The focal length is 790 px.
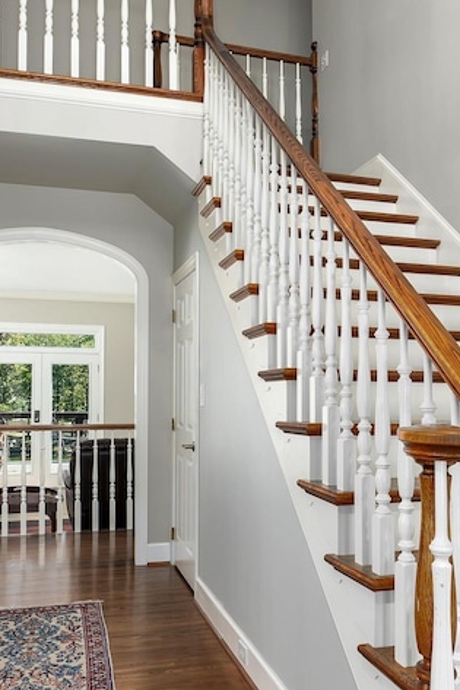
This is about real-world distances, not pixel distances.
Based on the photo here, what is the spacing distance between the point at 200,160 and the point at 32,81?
40.2 inches

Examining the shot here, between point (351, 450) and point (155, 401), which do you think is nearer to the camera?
point (351, 450)

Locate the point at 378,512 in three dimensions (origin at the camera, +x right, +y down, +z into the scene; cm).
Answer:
(41, 45, 219)

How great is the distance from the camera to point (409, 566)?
2061mm

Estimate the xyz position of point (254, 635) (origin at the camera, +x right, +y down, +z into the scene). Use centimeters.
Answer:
(11, 121, 349)

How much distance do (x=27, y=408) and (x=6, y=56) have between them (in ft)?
26.9

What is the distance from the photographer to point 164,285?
228 inches

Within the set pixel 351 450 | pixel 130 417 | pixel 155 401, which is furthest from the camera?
pixel 130 417

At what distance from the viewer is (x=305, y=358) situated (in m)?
2.78

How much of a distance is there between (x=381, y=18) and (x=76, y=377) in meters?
10.2

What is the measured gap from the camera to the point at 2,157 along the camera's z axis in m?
4.78

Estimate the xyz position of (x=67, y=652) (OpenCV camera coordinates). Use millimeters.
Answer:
(-754, 1425, 3916)

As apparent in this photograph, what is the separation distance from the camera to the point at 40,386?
1363 cm

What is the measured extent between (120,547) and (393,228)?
3.43 meters

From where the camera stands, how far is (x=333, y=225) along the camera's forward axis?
2613 millimetres

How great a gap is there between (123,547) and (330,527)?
159 inches

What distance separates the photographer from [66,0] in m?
6.35

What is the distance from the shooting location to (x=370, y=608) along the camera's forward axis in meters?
2.22

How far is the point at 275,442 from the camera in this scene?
307 centimetres

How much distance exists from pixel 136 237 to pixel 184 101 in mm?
1450

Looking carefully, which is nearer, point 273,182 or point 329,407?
point 329,407

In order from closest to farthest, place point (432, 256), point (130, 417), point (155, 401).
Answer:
point (432, 256)
point (155, 401)
point (130, 417)

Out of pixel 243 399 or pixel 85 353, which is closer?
pixel 243 399
